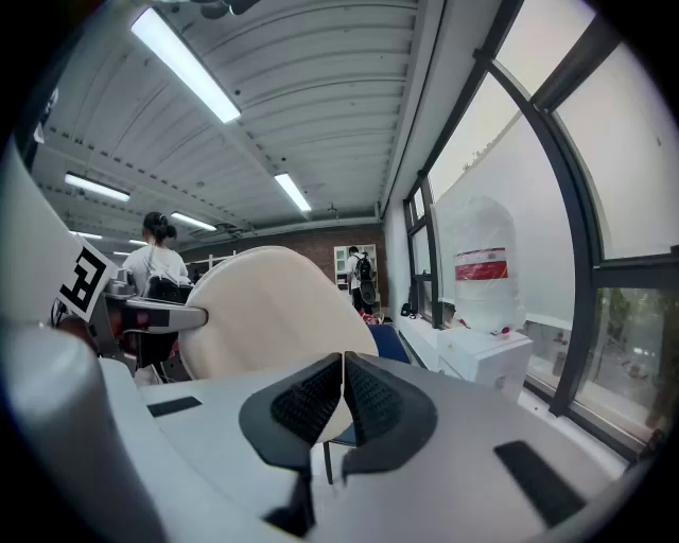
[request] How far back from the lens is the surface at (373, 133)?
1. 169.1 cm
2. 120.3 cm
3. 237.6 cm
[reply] 1. 169.1 cm
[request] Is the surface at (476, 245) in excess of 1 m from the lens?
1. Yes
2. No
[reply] 2. No
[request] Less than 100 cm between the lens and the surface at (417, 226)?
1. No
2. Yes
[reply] 1. No
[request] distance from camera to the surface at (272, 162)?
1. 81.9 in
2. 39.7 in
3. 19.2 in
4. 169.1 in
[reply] 1. 81.9 in
